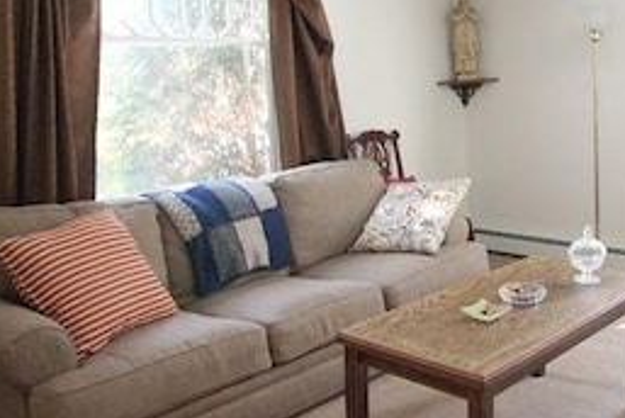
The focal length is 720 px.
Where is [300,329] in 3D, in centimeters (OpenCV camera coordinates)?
(-2, 47, 293)

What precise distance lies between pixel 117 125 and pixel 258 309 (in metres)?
1.33

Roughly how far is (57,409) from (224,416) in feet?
1.98

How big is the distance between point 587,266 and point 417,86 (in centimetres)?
251

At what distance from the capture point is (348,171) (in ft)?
13.2

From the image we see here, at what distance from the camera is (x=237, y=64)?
163 inches

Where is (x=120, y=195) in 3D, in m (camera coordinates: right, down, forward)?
(-0.87, -0.08, 3.80)

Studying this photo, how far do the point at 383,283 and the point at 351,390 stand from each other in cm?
91

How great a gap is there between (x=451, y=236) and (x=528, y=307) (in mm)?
1387

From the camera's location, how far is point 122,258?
9.75ft

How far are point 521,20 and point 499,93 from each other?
554 millimetres

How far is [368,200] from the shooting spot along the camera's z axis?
399 cm

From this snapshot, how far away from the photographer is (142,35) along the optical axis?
3.82m

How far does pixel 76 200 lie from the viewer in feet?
11.4

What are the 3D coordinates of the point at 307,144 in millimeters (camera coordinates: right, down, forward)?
(7, -384, 4325)

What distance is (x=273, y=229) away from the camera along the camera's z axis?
3562 millimetres

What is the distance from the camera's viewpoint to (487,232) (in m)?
5.35

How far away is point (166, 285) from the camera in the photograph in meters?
3.30
